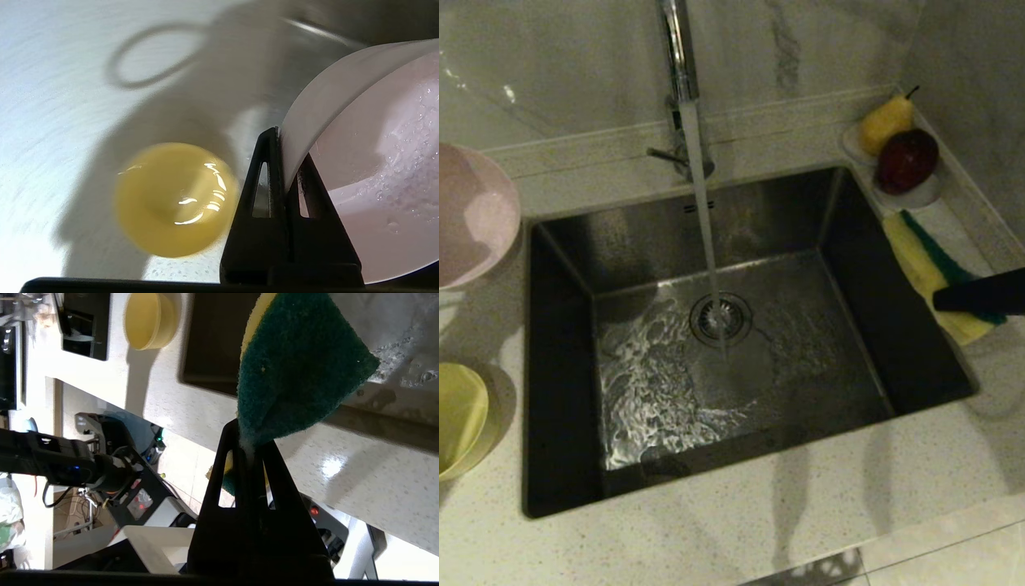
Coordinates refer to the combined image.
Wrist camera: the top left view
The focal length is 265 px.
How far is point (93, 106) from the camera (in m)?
0.276
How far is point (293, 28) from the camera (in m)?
0.316
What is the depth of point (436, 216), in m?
0.160
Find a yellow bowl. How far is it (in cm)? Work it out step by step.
Pixel: (173, 200)
Endpoints: (132, 242), (217, 157)
Span in the image = √((217 - 132)² + (242 - 157)²) = 120 px
Actual span ≈ 12.8 cm
Depth = focal length · actual span / span in the image = 265 · 12.8 / 120 = 28.3 cm
